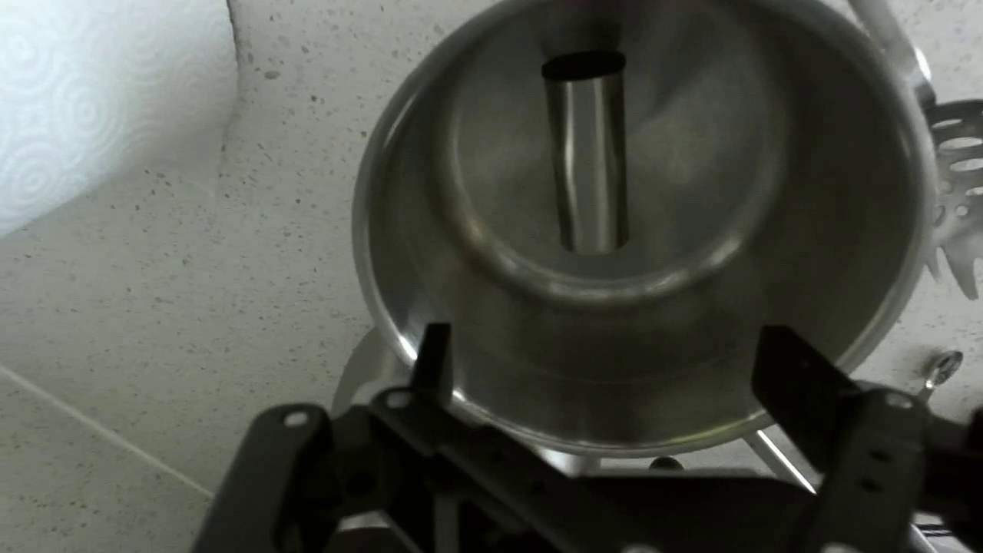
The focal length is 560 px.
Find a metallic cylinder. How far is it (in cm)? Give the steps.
Location: (590, 170)
Opposite edges: (583, 51), (586, 254)
Span in the image = sqrt((586 - 583)^2 + (254 - 51)^2) = 203 px
True span ≈ 8.5 cm
Distance from the camera = focal length * true span / span in the image = 560 * 8.5 / 203 = 23.4 cm
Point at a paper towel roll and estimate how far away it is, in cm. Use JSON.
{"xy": [100, 93], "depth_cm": 18.3}
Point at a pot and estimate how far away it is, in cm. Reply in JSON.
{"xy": [836, 199], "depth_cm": 20.2}
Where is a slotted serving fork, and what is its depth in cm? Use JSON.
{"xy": [957, 230], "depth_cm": 24.5}
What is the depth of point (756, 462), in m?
0.36
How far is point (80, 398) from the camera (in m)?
0.41
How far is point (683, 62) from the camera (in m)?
0.23
